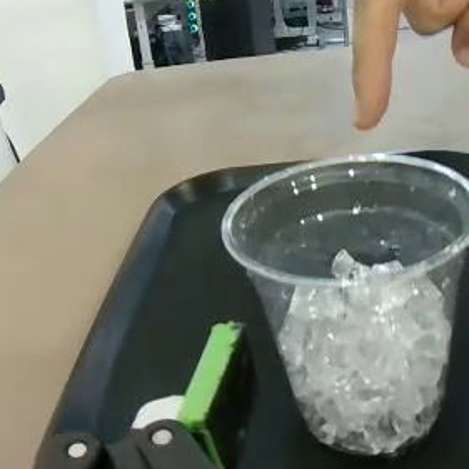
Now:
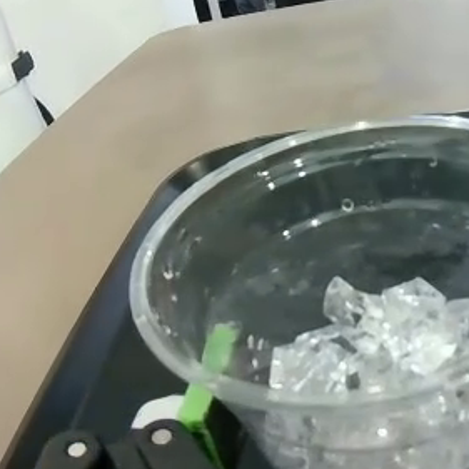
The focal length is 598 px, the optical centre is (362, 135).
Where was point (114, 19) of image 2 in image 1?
[56, 56]
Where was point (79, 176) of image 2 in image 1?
[69, 195]
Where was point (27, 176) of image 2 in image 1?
[19, 193]
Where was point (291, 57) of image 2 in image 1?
[244, 104]
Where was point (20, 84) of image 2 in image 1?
out of view
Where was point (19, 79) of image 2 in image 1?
out of view
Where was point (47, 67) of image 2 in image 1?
out of view
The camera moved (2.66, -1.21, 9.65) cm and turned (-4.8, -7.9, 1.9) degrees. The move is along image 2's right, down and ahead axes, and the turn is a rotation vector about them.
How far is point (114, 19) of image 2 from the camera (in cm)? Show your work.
Match in image 1: (56, 56)
Lens distortion: too large to triangulate
Depth by eye: about 165.8 cm
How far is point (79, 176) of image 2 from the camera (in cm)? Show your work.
Match in image 1: (69, 195)
Lens distortion: too large to triangulate
Depth by eye: about 41.1 cm
